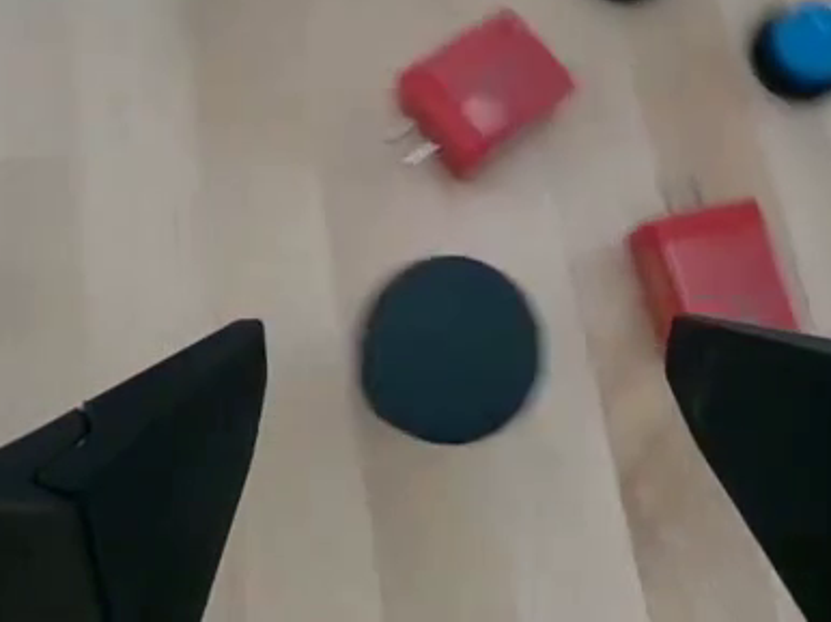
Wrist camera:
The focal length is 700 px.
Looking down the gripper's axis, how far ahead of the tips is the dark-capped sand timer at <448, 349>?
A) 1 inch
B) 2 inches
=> B) 2 inches
